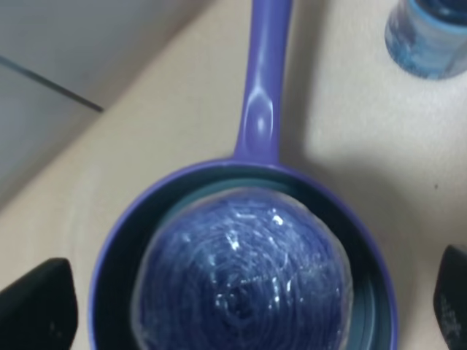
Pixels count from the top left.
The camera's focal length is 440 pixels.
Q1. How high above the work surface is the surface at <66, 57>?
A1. 35 mm.

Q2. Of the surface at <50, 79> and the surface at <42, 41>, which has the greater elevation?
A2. The surface at <42, 41>.

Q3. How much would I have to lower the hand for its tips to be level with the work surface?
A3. 116 mm.

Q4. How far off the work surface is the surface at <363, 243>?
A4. 34 mm.

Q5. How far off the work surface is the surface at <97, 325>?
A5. 32 mm.

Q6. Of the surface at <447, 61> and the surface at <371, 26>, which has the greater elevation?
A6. The surface at <447, 61>.

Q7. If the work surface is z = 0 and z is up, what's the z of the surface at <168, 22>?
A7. 0 mm.

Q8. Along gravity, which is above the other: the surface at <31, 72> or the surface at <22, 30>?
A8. The surface at <22, 30>.

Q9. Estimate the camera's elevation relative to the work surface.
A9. 241 mm.

